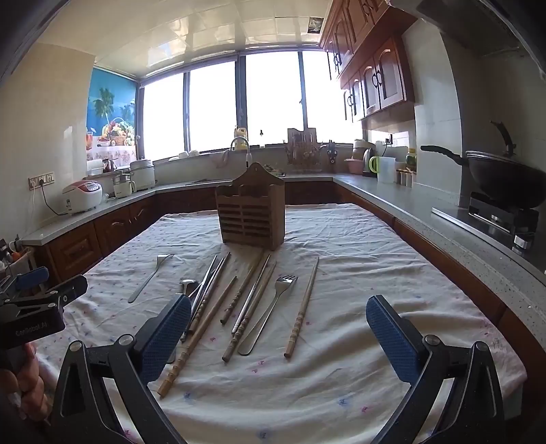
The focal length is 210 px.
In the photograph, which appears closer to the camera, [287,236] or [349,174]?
[287,236]

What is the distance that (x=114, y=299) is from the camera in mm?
271

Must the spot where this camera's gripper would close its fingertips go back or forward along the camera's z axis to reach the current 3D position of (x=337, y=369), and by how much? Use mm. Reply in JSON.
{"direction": "forward", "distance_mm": 39}

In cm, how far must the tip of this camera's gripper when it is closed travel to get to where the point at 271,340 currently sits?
12.1

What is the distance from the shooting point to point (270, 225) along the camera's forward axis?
1.415ft

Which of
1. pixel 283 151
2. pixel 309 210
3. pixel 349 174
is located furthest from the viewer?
pixel 283 151

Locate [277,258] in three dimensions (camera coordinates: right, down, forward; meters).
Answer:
(0.000, 0.046, 0.411)

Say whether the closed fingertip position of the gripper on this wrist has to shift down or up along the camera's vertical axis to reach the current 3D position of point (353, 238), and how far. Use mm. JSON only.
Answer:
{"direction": "up", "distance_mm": 27}

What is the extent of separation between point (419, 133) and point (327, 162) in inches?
40.80

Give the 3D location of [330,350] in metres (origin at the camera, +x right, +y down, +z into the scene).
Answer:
(0.056, 0.121, 0.192)

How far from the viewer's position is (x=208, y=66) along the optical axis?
1.718 metres

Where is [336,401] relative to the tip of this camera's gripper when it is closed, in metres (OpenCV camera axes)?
(0.050, 0.107, 0.004)

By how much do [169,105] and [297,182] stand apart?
1884 mm

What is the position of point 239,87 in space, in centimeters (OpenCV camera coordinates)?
(-40.6, -157.2, 183.5)

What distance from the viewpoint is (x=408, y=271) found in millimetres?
318

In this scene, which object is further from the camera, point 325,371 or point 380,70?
point 380,70

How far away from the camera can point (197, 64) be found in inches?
66.37

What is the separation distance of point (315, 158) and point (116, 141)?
208.5cm

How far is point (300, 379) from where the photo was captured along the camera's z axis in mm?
163

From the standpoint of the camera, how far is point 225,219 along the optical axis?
1.567ft

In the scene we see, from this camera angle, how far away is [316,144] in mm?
1705

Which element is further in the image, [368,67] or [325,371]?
[368,67]

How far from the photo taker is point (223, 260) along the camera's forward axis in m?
0.409

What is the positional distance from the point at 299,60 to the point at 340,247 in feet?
7.524

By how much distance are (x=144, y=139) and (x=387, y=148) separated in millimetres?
2673

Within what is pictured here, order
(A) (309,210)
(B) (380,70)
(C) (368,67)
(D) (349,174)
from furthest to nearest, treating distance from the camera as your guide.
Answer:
(D) (349,174) > (C) (368,67) > (B) (380,70) > (A) (309,210)

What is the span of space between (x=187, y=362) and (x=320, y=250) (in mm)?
327
